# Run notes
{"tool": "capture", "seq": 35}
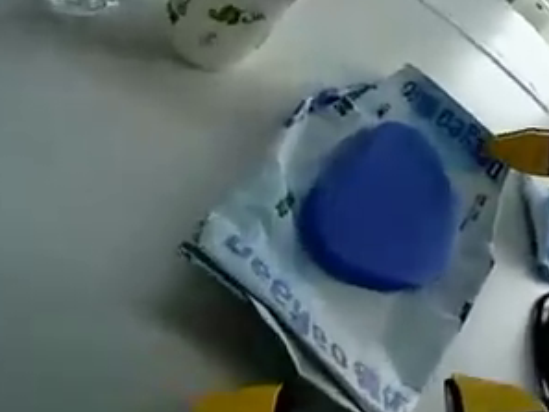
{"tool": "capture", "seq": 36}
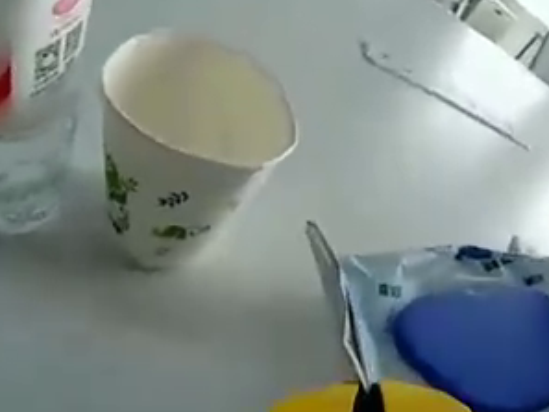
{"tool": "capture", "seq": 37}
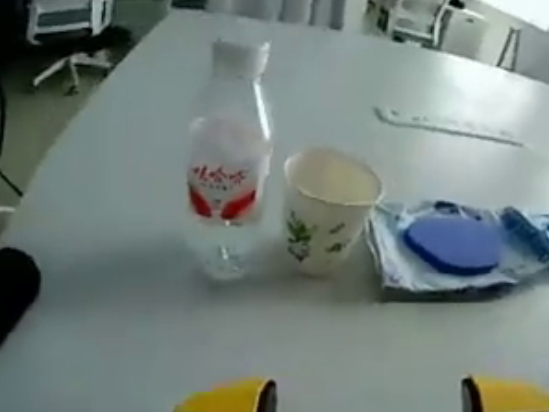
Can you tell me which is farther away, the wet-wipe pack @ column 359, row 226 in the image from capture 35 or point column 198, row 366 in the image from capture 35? wet-wipe pack @ column 359, row 226 in the image from capture 35
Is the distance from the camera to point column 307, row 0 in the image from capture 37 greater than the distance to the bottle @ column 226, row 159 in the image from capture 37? Yes
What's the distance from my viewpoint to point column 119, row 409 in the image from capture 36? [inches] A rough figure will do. 5
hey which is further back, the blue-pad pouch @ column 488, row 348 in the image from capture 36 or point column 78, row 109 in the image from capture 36 point column 78, row 109 in the image from capture 36
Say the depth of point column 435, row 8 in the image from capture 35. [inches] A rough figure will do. 16
